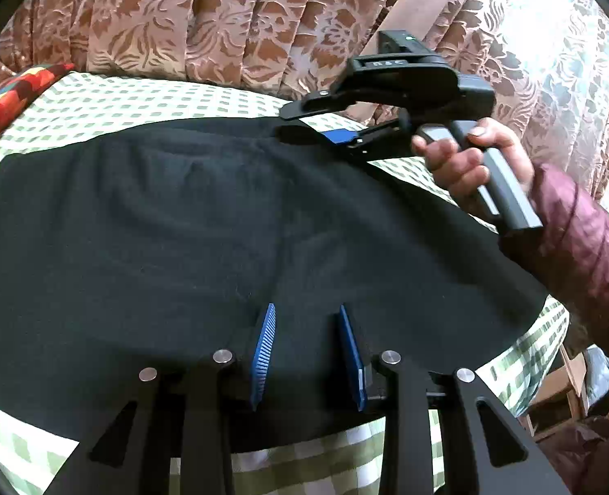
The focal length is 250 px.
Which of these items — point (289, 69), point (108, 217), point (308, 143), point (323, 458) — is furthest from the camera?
point (289, 69)

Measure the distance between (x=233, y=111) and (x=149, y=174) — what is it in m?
0.191

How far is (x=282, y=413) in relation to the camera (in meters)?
0.097

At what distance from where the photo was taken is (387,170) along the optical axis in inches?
14.00

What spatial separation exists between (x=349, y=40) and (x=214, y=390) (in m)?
0.505

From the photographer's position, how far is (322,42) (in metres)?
0.334

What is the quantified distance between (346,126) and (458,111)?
299 mm

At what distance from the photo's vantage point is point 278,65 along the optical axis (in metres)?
0.360

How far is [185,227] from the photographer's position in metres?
0.144

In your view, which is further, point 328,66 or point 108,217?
point 328,66

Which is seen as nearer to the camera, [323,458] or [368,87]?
[323,458]

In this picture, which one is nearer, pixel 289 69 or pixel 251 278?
pixel 251 278

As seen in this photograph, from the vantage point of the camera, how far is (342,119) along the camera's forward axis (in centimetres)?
44.5

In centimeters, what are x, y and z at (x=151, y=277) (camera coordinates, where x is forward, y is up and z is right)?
(12.0, -1.6, -8.5)

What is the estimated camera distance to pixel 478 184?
14.6cm

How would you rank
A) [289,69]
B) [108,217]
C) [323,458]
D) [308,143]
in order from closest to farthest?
1. [323,458]
2. [108,217]
3. [308,143]
4. [289,69]

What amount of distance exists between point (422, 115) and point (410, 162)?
31.1 cm

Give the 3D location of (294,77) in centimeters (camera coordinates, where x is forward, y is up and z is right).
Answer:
(39.5, 31.9, -1.9)

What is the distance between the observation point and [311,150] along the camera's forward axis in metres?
0.210

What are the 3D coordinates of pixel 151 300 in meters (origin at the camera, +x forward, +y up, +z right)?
(0.113, -0.028, -0.080)

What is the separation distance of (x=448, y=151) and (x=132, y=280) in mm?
222

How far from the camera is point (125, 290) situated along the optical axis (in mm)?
110

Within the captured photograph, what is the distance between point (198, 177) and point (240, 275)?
0.083 meters
